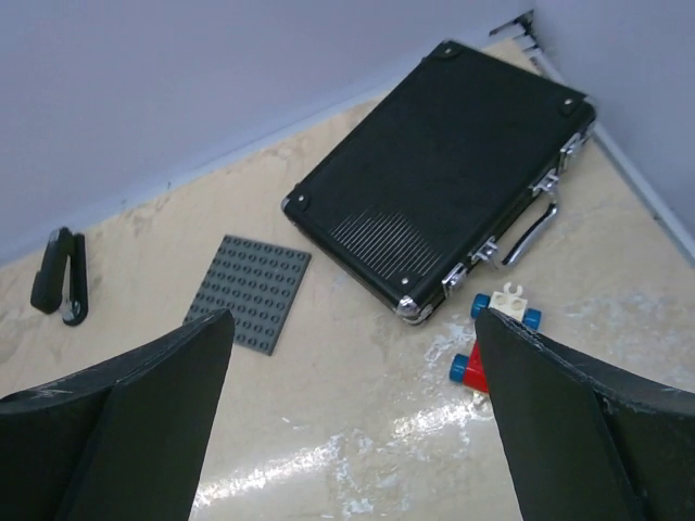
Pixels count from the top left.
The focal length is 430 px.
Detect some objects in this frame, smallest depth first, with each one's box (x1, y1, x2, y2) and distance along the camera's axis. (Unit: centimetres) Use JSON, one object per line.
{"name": "red toy car", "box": [450, 282, 542, 393], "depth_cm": 37.1}
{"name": "black briefcase", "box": [282, 41, 595, 323], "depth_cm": 43.8}
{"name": "gray square studded plate", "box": [184, 236, 311, 355], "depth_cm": 51.0}

